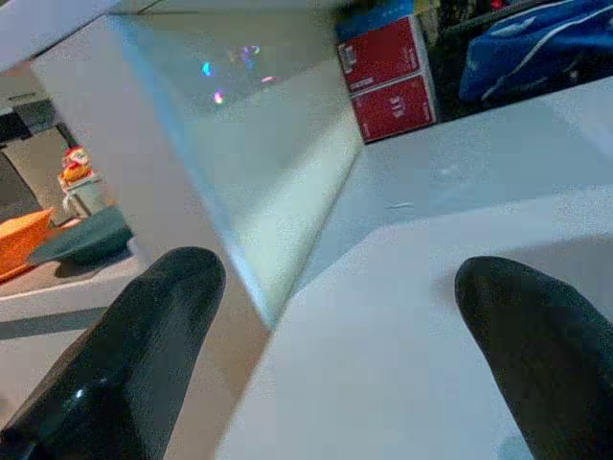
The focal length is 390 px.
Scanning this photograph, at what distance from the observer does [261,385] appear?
0.28 metres

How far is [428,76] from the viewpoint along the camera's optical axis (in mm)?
749

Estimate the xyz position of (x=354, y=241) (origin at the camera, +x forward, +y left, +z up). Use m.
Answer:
(0.424, -0.048, -0.011)

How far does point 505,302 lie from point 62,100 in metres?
0.32

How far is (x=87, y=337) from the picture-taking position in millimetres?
63

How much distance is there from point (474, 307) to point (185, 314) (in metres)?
0.07

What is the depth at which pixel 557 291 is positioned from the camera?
7.5 centimetres

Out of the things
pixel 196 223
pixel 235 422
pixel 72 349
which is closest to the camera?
pixel 72 349

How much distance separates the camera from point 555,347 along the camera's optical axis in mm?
67

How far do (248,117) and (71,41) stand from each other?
0.17m

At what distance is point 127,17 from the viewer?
0.27m

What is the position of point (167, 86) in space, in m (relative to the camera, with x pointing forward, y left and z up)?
(0.297, 0.110, 0.111)

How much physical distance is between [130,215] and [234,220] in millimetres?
85

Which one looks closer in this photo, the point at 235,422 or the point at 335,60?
the point at 235,422

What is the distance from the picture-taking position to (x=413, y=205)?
1.477 feet

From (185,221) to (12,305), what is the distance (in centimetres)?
36.5

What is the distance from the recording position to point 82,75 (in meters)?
0.27

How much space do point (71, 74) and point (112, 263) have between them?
234 mm

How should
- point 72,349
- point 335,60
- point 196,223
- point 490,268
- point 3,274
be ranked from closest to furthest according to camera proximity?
point 72,349 → point 490,268 → point 196,223 → point 3,274 → point 335,60

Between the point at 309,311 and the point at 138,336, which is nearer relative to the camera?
the point at 138,336

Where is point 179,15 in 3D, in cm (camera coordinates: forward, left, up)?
(31.9, 10.8, 17.8)

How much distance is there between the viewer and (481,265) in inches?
3.81

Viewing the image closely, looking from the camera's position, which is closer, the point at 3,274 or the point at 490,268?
the point at 490,268
